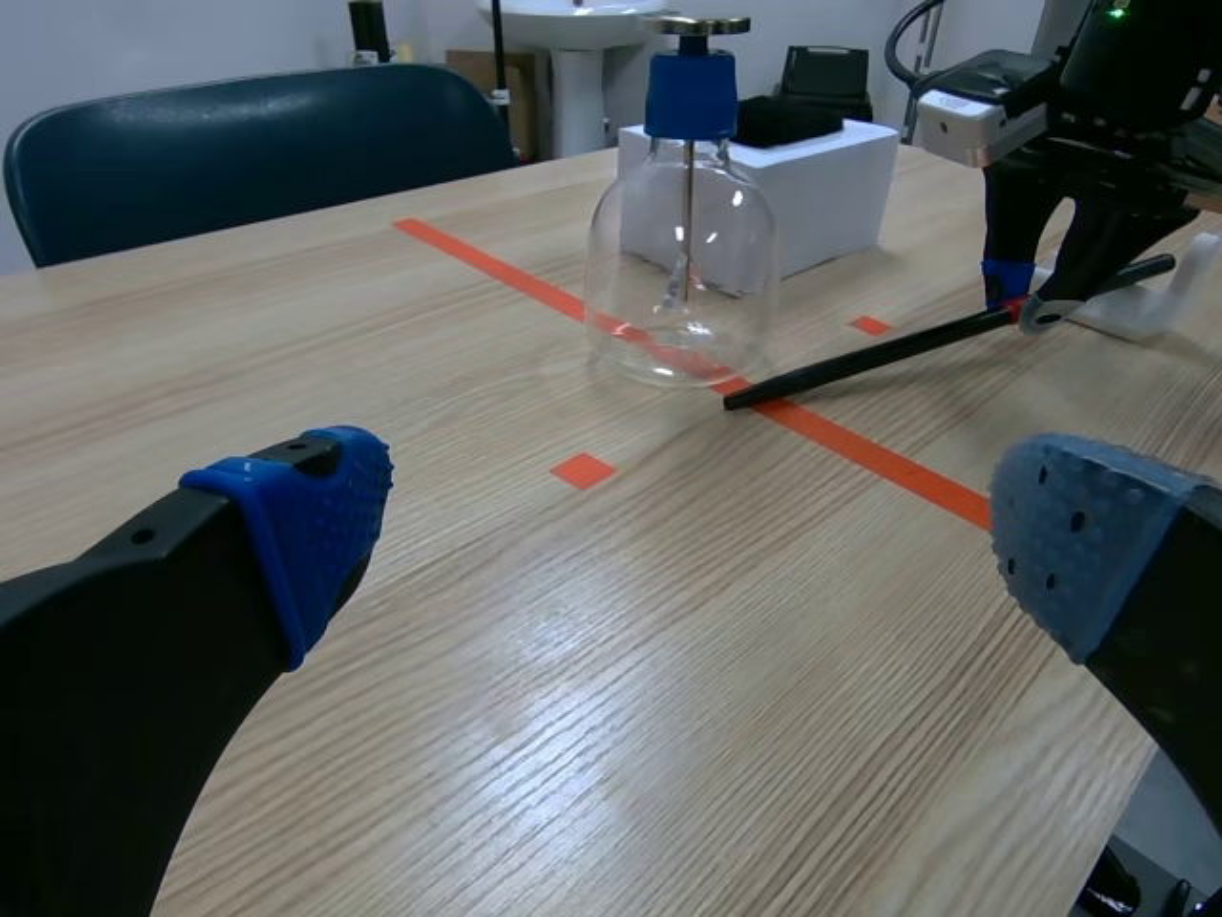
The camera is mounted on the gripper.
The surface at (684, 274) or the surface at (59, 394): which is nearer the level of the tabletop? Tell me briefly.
It's the surface at (59, 394).

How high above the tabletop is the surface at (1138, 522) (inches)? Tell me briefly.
Its height is 5.2 inches.

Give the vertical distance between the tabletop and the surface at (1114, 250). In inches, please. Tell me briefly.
It's 2.6 inches up.

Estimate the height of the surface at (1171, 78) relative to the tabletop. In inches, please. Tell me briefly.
It's 5.4 inches up.

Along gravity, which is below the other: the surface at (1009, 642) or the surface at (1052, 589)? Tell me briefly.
The surface at (1009, 642) is lower.

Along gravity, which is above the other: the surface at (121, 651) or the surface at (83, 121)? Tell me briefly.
The surface at (121, 651) is higher.

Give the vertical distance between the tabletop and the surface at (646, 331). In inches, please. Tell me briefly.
Its height is 1.0 inches.

